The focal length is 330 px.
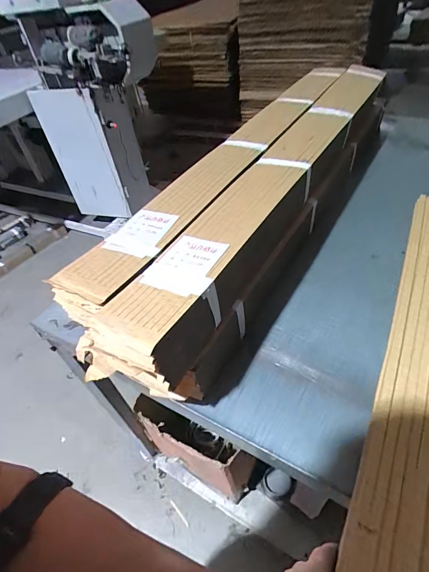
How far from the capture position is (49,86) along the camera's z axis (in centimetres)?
168.4

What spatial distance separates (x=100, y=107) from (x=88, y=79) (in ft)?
0.457

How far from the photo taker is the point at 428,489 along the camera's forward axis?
0.303m

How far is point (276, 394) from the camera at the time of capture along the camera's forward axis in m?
0.472

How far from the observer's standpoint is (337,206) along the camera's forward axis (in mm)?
760

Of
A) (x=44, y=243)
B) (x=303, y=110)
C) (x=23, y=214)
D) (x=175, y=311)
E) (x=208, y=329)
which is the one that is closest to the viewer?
(x=175, y=311)

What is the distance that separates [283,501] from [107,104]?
178.8 cm

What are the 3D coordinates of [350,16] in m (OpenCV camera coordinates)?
(0.751, -1.485, 1.832)

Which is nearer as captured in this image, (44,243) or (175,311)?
(175,311)

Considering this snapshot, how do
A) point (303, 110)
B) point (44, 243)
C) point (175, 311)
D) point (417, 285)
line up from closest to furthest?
1. point (175, 311)
2. point (417, 285)
3. point (303, 110)
4. point (44, 243)

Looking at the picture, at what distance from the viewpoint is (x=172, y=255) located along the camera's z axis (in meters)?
0.460

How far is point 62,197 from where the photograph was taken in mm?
2364

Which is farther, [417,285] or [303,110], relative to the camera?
[303,110]

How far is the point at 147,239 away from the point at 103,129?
5.231ft

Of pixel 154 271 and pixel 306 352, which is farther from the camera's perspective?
pixel 306 352

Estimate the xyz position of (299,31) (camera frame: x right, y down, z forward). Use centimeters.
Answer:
(44.2, -133.0, 173.8)

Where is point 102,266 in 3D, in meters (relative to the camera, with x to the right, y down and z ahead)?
(-0.156, -0.028, 0.465)

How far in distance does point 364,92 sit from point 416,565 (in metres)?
0.990

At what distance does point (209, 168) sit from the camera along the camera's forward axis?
2.113 feet

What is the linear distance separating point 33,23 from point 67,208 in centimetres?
110.0

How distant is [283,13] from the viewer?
4.983ft

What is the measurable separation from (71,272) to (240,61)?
241.3cm

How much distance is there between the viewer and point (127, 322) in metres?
0.374
